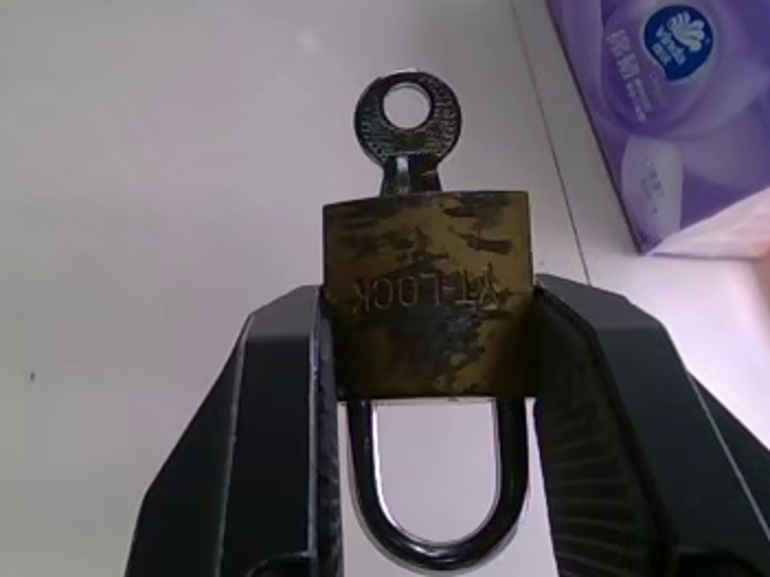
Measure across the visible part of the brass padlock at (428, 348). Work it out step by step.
Physical size: about 6.1 cm
Endpoints: (428, 75), (428, 571)
Apparent size = 571 - 75 = 496 px
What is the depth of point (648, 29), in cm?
28.6
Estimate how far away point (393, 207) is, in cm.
9.6
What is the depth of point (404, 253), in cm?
9.4
